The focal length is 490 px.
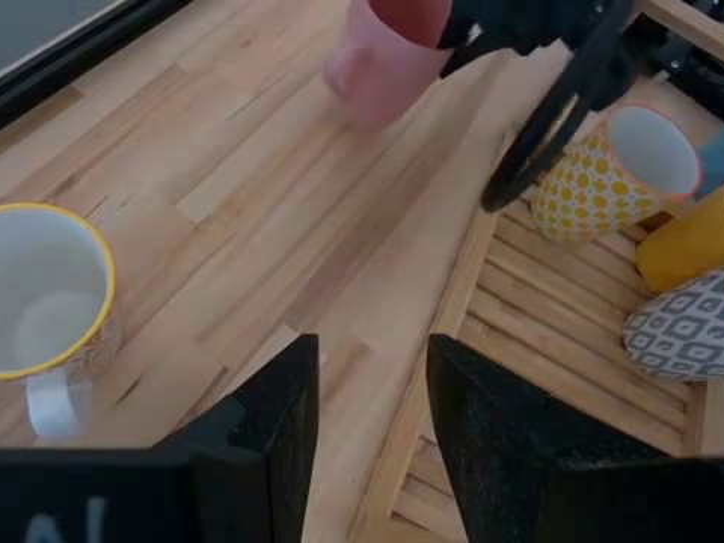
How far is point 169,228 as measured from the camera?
0.361 m

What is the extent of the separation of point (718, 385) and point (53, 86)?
2.019 ft

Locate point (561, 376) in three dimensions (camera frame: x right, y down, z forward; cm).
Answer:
(16.4, 8.7, 41.0)

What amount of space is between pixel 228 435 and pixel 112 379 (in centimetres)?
29.4

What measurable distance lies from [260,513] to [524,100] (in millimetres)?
547

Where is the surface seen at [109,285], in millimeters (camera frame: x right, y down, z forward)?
(-122, 7, 229)

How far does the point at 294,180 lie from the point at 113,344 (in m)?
0.194

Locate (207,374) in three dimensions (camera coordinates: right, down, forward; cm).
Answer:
(-10.7, 7.1, 33.0)

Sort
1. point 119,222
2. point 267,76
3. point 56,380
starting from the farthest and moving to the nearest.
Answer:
point 267,76, point 119,222, point 56,380

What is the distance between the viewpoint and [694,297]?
0.375 m

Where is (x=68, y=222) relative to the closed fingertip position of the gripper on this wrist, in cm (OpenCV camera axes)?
(-15.3, -4.5, 12.9)

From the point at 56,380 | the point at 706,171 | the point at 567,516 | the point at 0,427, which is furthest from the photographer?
the point at 706,171

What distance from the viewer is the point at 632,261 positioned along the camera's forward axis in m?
0.479

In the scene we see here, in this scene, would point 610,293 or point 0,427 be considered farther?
point 610,293

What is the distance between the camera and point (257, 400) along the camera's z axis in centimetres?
7.3

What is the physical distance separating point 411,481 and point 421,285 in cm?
15.0

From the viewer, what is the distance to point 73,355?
0.219 m

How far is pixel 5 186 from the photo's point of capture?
0.336 m

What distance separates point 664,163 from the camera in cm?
39.4

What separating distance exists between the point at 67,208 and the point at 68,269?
77 mm

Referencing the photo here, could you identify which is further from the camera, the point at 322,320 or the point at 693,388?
the point at 693,388

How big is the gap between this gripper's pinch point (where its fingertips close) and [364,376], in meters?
0.260

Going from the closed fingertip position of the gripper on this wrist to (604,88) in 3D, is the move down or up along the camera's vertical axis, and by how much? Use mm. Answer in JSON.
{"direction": "up", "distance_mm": 126}

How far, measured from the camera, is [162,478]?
0.110ft

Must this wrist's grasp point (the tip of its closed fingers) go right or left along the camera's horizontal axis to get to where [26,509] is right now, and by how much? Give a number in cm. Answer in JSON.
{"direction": "left", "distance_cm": 2.9}

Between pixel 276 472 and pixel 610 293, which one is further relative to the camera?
pixel 610 293

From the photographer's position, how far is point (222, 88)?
0.421 meters
